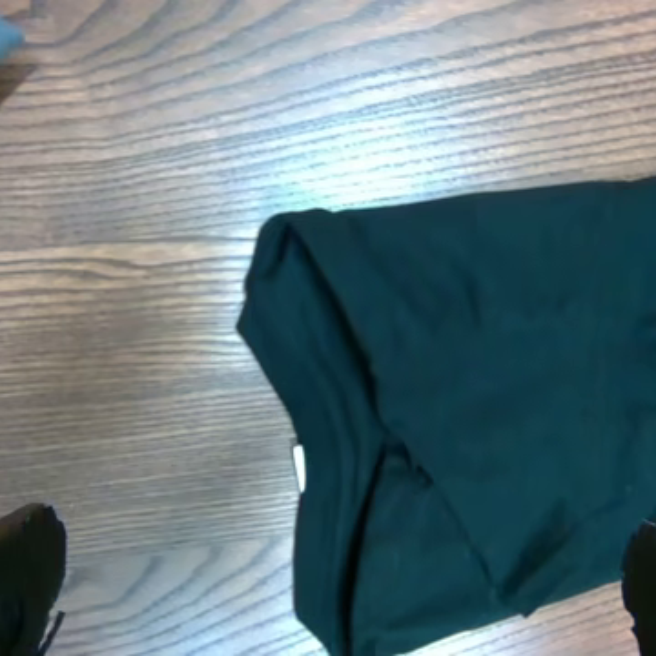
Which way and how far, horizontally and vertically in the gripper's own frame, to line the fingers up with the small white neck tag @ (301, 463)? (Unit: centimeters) 2.5 cm left, 13.2 cm down
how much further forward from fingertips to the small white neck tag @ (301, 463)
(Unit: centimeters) about 18.2 cm
